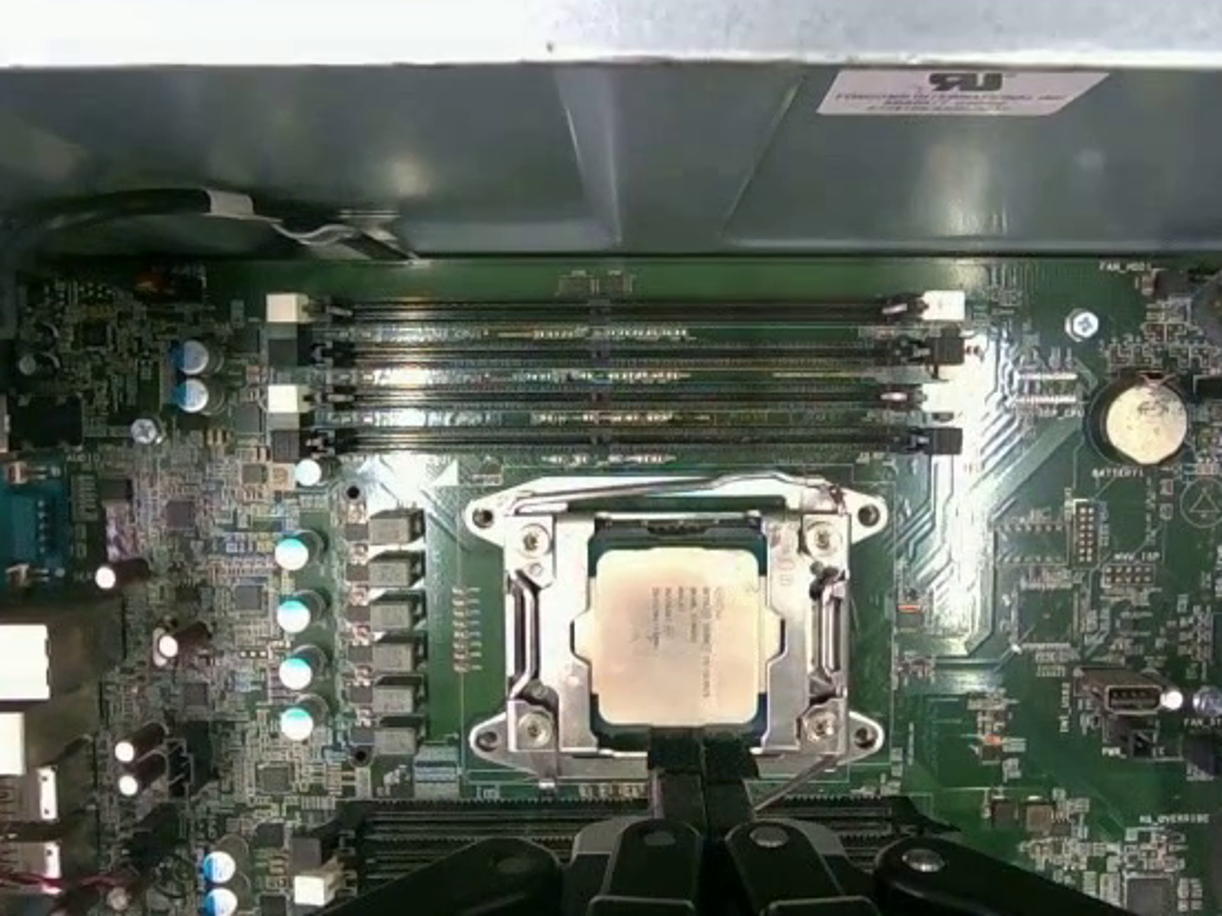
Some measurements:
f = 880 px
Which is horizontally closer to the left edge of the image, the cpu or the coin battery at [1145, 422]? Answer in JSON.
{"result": "the cpu"}
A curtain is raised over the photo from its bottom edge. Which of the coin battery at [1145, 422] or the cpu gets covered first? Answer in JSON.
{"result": "the cpu"}
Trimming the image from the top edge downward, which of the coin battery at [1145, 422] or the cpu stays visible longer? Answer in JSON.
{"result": "the cpu"}
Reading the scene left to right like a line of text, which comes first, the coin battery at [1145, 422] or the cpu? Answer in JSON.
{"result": "the cpu"}
